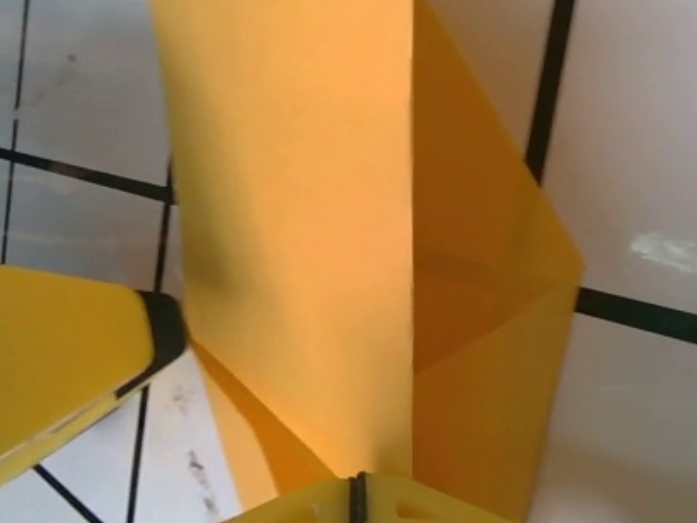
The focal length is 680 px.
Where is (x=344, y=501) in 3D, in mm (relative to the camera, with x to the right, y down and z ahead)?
(-1, 28, 81)

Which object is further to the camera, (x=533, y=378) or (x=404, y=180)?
(x=533, y=378)

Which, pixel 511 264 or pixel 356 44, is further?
pixel 511 264

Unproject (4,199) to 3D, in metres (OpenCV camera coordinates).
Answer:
(-0.126, -0.023, 0.247)

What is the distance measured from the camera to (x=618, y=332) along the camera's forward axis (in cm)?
10.0

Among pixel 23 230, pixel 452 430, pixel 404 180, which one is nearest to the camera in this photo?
pixel 404 180

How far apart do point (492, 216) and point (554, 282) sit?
0.014 meters

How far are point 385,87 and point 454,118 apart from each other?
1.34 inches

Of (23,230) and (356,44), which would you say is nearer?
(356,44)

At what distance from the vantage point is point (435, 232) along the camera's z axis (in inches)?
4.43

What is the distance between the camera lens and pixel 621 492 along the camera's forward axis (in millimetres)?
100

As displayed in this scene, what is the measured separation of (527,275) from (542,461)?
0.030m

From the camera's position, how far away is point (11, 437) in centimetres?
10.1

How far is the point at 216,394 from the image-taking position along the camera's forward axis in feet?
0.523

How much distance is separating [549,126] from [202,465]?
0.115 m

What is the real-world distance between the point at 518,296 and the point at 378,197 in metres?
0.034

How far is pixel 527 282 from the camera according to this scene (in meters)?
0.107

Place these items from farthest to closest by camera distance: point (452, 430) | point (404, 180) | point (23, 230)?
point (23, 230)
point (452, 430)
point (404, 180)

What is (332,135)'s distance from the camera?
0.297ft

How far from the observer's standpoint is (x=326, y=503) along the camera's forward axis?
0.081 metres

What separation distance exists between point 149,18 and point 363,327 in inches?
5.16

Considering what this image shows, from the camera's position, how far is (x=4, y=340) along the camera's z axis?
0.103m

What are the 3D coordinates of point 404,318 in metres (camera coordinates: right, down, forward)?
(0.007, 0.007, 0.086)
